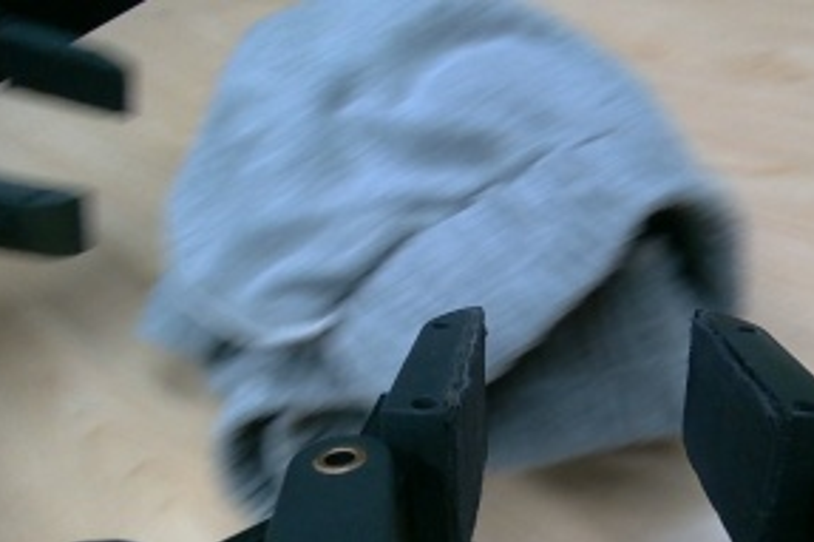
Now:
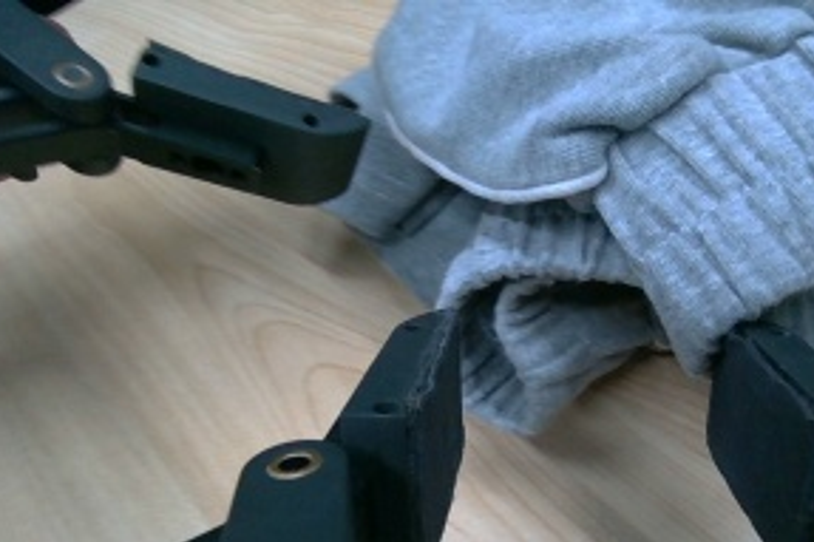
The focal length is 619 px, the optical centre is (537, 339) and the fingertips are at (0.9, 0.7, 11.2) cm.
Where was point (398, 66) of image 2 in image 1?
[178, 224]
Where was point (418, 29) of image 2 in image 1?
[191, 194]
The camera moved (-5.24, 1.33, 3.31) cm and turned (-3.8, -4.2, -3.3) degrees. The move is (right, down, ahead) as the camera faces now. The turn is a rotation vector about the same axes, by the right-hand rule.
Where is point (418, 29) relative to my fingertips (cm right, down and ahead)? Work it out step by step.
Same point in image 1: (191, 194)
Lens distortion: small
Corrected for the turn = (191, 194) rotated by (3.8, 4.2, 3.3) degrees = (252, 138)
Disparity in x = 252 - 418 = -166 px
Pixels from centre = 252 - 537 = -285 px
Depth = (focal length * move right - pixels from centre * move ahead) / disparity = (619 * (-5.24) - (-285) * 3.31) / (-166) = (-3243.56 - (-943.35)) / (-166) = -2300.21 / (-166) = 13.9 cm
Right of the camera = (x - centre x) * depth / focal length = (418 - 537) * 13.9 / 619 = -2.7 cm
Down from the camera = (y - centre y) * depth / focal length = (29 - 339) * 13.9 / 619 = -7.0 cm
Offset = (right, down, depth) - fingertips = (-2.7, -7.0, 13.9) - (0.9, 0.7, 11.2) = (-3.6, -7.7, 2.7) cm
Between the fingers? no
